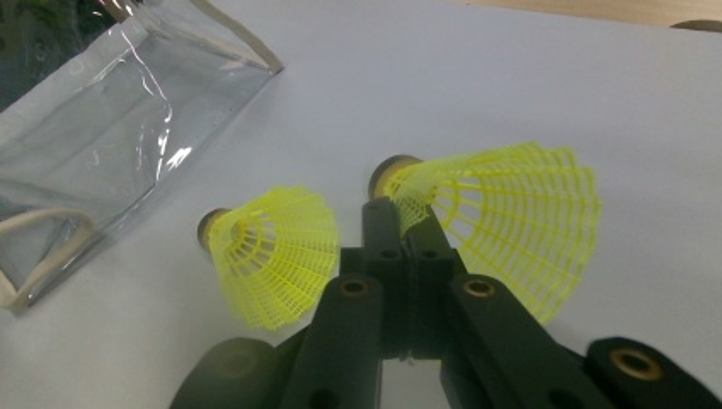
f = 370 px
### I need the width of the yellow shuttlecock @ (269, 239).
6.1 cm

